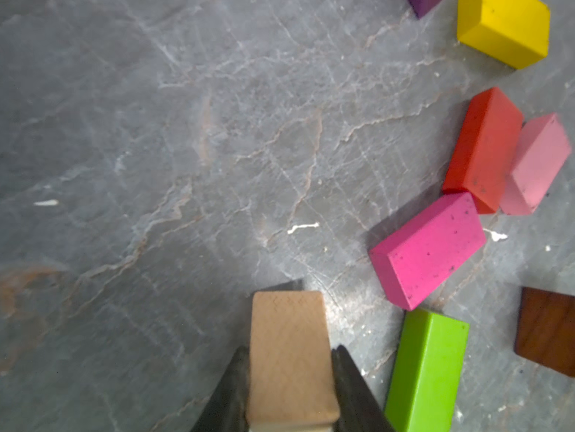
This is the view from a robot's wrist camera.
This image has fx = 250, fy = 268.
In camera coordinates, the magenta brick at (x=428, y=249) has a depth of 5 in.
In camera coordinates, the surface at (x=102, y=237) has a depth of 3 in.
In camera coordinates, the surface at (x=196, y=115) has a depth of 4 in.
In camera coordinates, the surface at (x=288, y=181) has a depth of 4 in.
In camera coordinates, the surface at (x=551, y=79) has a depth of 7 in.
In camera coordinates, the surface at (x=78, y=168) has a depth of 3 in.
